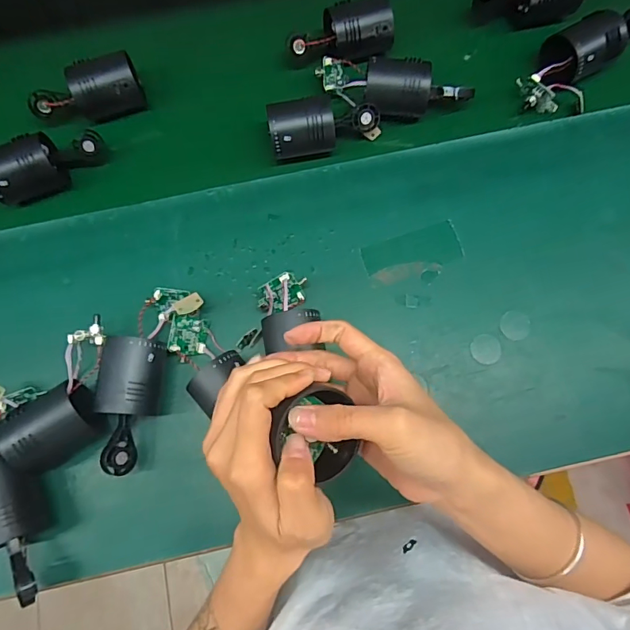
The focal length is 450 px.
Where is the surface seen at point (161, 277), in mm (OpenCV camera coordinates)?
(-155, -37, 456)

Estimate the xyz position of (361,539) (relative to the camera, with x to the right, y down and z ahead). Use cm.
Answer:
(4.3, 20.8, 41.8)

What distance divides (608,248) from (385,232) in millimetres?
228

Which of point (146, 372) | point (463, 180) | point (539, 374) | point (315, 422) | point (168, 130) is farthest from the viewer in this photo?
point (168, 130)

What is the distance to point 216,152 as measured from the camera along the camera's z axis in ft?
2.30

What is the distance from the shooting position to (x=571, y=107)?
0.51 m

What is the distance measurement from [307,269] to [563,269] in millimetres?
257

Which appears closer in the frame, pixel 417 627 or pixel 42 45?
pixel 417 627

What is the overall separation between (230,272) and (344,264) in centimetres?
11.7

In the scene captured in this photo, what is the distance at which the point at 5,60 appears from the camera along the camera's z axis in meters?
0.86

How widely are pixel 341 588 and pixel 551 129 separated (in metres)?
0.49

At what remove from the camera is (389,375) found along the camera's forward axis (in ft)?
0.88

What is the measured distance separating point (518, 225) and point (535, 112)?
0.497 ft

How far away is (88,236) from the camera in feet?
1.53

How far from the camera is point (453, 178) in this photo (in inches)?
18.72

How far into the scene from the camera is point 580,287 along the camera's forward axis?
44.9cm

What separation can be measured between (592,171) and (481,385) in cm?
26.0

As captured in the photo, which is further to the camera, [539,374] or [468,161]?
[468,161]

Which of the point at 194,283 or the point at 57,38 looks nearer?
the point at 194,283

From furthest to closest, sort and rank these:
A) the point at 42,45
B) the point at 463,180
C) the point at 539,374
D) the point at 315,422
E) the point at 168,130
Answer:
the point at 42,45 → the point at 168,130 → the point at 463,180 → the point at 539,374 → the point at 315,422

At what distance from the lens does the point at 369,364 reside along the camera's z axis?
27.9cm

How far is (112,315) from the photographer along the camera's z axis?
17.49 inches

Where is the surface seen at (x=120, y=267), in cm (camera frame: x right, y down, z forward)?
(-19.6, -4.8, 45.7)
